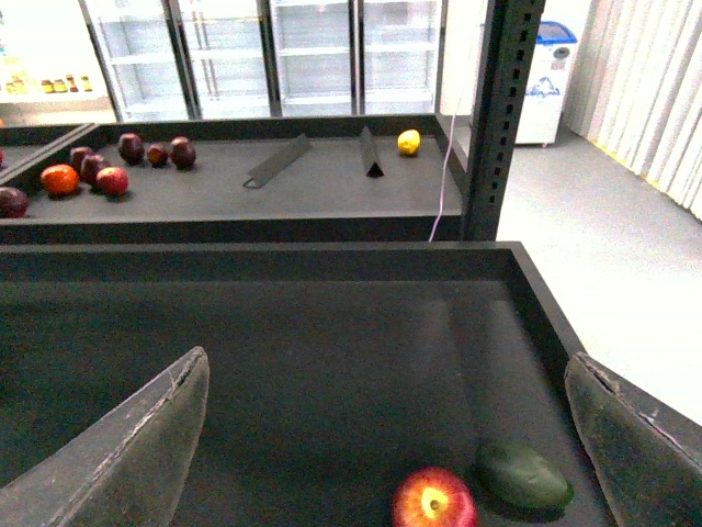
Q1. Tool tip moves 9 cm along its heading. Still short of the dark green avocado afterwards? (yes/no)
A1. yes

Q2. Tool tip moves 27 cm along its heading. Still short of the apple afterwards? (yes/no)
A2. no

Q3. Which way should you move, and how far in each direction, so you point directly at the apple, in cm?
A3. right: 7.1 cm; down: 32.1 cm

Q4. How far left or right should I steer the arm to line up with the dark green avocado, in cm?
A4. right: 17.1 cm

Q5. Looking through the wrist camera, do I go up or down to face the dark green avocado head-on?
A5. down

